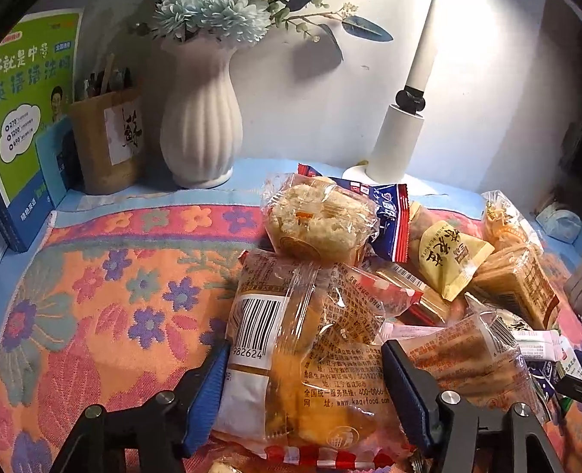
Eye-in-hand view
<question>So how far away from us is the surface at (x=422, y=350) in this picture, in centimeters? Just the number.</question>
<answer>11.0</answer>
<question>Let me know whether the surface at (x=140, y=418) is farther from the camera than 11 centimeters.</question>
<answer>no</answer>
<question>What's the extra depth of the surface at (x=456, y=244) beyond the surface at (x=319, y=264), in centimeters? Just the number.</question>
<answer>5.6</answer>
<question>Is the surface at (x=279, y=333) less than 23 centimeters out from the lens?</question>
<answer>yes</answer>
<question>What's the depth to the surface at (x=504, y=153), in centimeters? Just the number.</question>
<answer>37.2</answer>
